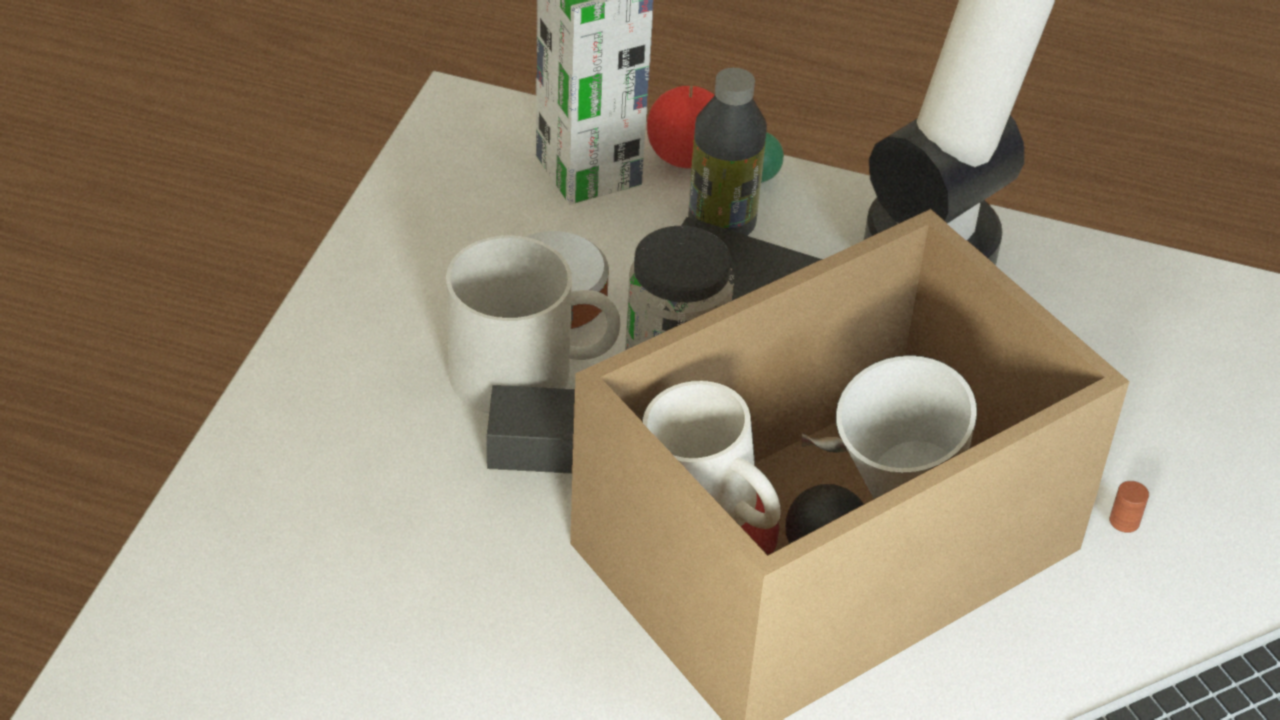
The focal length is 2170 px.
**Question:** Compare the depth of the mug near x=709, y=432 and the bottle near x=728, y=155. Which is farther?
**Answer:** the bottle

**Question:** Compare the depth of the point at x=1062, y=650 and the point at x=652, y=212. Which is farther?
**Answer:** the point at x=652, y=212

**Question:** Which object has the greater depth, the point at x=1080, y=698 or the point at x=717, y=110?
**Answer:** the point at x=717, y=110

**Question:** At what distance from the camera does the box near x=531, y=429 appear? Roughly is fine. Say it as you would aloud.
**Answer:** one hundred fifty-four centimetres

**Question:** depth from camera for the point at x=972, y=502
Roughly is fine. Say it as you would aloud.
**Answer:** one hundred thirty-nine centimetres

